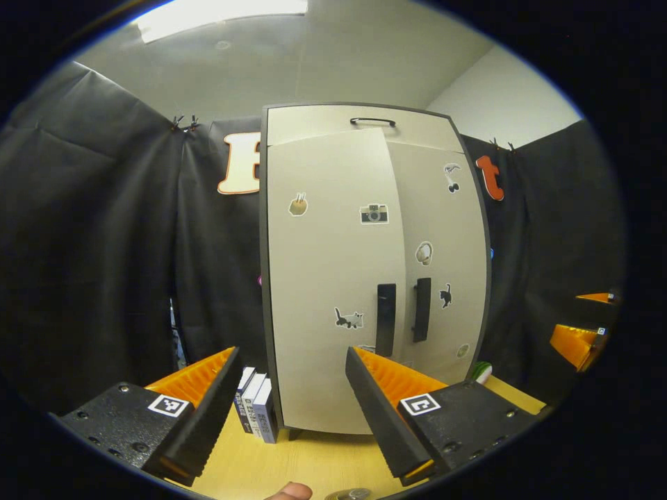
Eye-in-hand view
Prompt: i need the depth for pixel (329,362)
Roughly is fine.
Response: 0.39m

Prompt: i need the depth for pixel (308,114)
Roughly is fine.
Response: 0.45m

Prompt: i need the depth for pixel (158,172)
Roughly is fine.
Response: 0.55m

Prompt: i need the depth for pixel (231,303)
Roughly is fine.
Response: 0.73m

